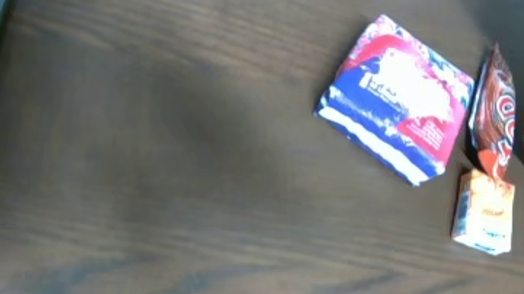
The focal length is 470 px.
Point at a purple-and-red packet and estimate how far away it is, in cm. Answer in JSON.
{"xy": [396, 95], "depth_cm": 46.4}
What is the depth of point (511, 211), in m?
0.50
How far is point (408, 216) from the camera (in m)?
0.47
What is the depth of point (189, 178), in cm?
40.8
